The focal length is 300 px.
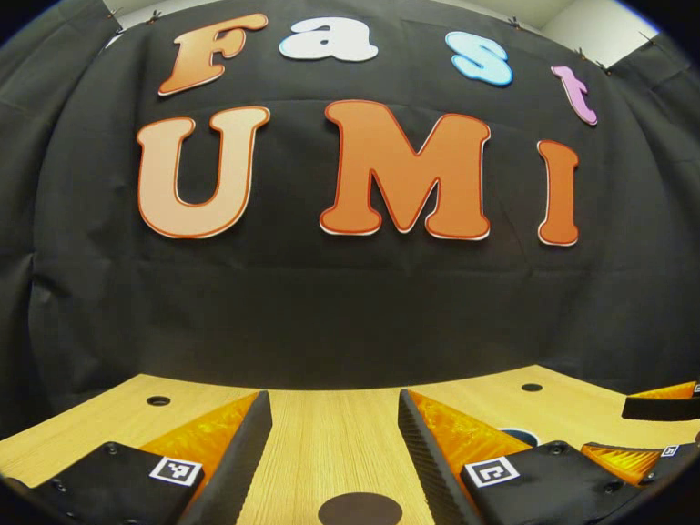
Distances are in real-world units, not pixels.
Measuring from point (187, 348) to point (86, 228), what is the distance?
425mm

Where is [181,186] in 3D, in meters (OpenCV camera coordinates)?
(-0.373, -0.194, 0.552)

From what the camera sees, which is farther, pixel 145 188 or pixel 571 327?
pixel 571 327

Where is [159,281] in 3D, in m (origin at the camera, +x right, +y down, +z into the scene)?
(-0.446, 0.049, 0.579)

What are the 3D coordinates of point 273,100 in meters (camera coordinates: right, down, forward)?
(-0.166, -0.415, 0.545)

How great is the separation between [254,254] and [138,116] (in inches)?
21.19

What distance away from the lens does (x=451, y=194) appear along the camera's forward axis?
605 millimetres

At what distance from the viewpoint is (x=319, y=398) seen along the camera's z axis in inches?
24.11

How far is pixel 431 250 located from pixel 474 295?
17.1cm

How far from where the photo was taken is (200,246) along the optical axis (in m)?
0.577

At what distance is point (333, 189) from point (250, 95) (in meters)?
0.331

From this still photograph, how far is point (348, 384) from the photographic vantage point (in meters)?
0.654

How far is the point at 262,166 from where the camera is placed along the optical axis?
0.566 m

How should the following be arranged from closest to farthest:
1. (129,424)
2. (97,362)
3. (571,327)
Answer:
(129,424), (97,362), (571,327)

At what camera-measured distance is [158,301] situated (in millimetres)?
583

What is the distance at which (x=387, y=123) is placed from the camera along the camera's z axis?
0.570 meters

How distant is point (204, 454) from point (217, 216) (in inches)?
22.78

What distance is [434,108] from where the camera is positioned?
58.1 cm

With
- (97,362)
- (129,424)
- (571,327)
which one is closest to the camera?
(129,424)

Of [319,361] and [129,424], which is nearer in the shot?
[129,424]

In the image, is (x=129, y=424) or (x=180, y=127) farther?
(x=180, y=127)

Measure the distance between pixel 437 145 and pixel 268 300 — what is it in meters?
0.544

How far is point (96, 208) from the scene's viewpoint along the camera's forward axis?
1.598 ft
